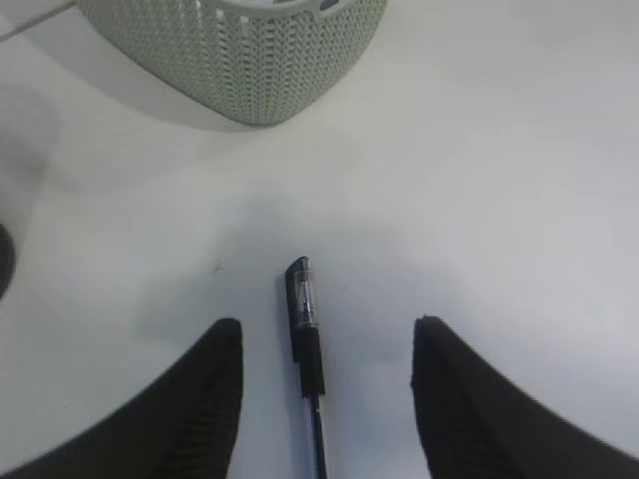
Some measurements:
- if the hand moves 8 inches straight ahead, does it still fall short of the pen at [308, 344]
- No
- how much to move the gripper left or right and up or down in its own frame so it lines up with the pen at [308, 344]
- 0.3 inches left / 2.5 inches down
